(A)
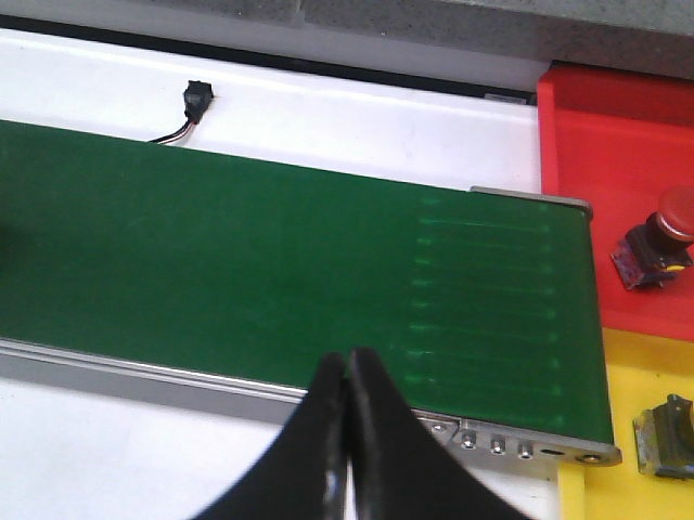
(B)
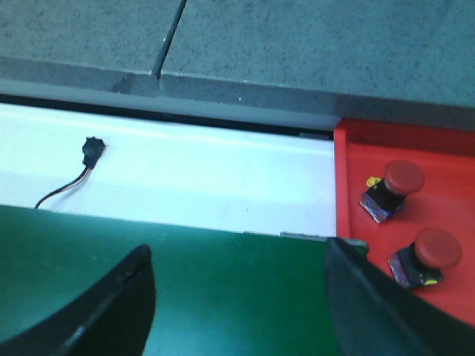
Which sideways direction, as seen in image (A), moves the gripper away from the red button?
left
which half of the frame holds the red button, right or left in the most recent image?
right
